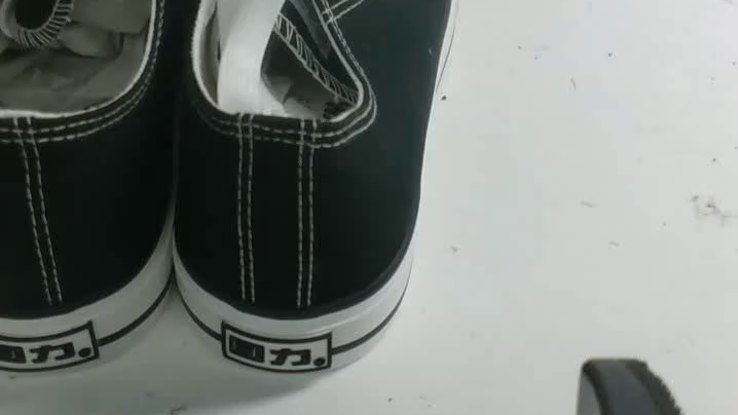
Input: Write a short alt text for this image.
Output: Back view of a pair of black canvas sneakers on a white surface.
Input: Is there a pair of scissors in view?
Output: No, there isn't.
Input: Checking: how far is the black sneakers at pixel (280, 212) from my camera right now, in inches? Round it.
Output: 8
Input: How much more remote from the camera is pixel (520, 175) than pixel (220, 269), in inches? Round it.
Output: 3
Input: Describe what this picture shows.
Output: The heels of two black canvas shoes with white stitching and white soles are seen side by side on a white surface, with a dark gripper finger at the lower right.
